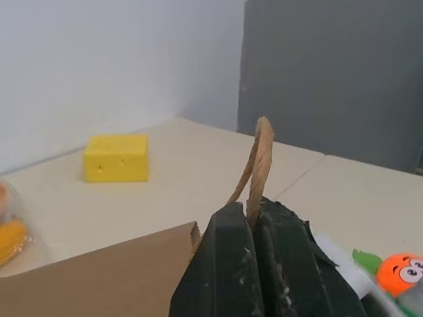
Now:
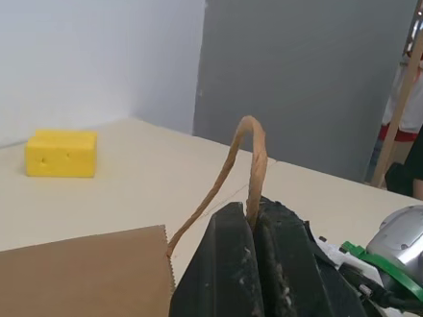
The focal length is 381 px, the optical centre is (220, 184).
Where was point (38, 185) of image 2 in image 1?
[97, 191]
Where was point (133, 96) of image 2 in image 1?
[178, 97]
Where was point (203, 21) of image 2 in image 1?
[243, 16]
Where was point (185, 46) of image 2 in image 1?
[226, 43]
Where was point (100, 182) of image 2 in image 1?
[153, 185]
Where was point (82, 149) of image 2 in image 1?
[135, 154]
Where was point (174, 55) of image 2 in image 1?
[216, 53]
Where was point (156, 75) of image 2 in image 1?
[199, 74]
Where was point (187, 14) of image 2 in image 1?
[228, 11]
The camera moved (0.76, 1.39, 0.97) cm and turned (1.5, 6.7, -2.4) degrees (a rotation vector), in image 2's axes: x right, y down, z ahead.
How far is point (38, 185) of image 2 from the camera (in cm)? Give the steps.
In image 1: (97, 191)
Lens distortion: small
Corrected for the turn = (97, 191) rotated by (-1.5, -6.7, 2.4) degrees = (45, 195)
Disparity in y = 195 - 185 = 10 px
Pixels from centre = 195 - 184 = 11 px
Depth = (focal length · move down - pixels from centre · move ahead) / disparity = (381 · 1.39 - 11 · 0.97) / 10 = (529.59 - 10.67) / 10 = 518.92 / 10 = 51.9 cm
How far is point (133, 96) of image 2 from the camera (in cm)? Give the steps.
In image 1: (178, 97)
Lens distortion: small
Corrected for the turn = (178, 97) rotated by (-1.5, -6.7, 2.4) degrees = (136, 103)
Disparity in y = 103 - 96 = 7 px, too small to triangulate
Estimated depth ≈ 87.7 cm
